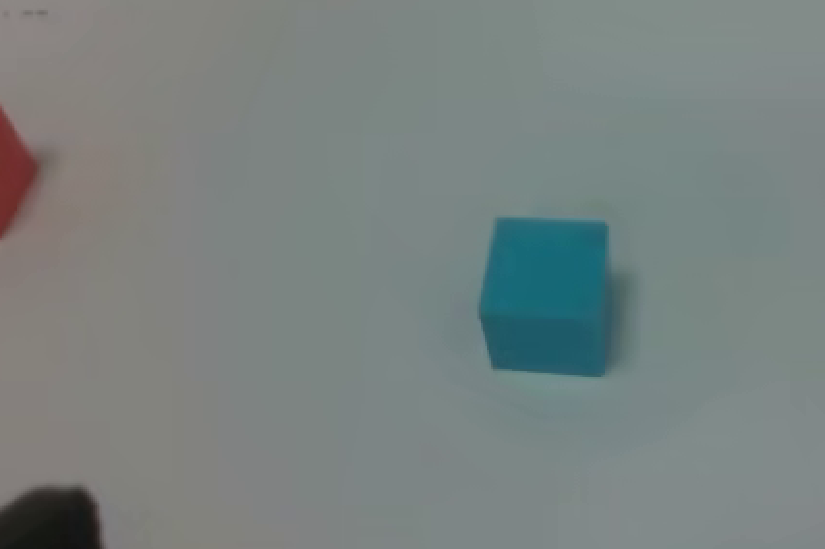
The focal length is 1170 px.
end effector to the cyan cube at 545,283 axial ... 25.5 centimetres
